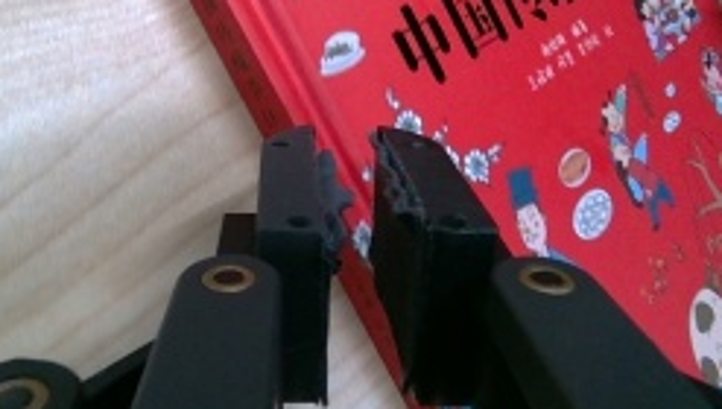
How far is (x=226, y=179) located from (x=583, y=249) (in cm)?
8.0

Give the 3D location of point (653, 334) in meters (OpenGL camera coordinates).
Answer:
(0.068, -0.030, -0.160)

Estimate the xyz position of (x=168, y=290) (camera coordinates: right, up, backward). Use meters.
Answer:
(-0.033, -0.015, -0.106)

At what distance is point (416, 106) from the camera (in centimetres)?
11.6

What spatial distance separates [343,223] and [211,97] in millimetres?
37

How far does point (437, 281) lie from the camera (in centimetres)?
7.6

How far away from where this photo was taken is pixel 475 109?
129mm

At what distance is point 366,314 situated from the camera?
0.396 feet

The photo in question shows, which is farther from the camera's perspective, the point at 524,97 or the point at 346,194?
the point at 524,97

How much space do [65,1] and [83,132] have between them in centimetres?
2.3

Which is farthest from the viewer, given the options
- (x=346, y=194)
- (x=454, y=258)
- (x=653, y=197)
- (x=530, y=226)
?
(x=653, y=197)

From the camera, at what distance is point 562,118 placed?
0.152 m

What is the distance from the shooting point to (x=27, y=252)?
93 millimetres

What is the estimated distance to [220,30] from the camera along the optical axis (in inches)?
4.50

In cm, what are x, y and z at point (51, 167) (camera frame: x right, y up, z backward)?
(-5.0, 0.6, -9.7)

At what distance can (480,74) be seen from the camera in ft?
0.434

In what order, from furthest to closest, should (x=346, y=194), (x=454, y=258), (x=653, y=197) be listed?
(x=653, y=197) → (x=346, y=194) → (x=454, y=258)

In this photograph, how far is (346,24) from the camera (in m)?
0.107

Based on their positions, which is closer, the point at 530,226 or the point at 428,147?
the point at 428,147

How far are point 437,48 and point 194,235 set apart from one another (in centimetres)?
5.8

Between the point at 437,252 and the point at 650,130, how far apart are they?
0.127m

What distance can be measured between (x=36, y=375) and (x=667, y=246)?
159mm

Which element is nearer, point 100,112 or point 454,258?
point 454,258
